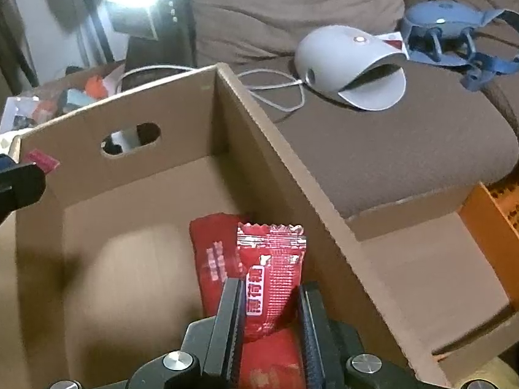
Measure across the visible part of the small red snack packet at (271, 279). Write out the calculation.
Actual span: about 3.8 cm
Edges: (271, 226), (271, 332)
Span in pixels = 332 - 226 = 106 px
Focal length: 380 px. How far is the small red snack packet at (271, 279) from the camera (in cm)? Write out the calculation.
Depth = focal length * actual span / span in pixels = 380 * 3.8 / 106 = 13.6 cm
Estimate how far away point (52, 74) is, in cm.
107.5
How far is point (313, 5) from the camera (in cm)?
77.0
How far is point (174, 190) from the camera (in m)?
0.40
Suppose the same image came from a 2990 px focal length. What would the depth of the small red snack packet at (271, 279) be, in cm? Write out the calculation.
Depth = focal length * actual span / span in pixels = 2990 * 3.8 / 106 = 107.2 cm
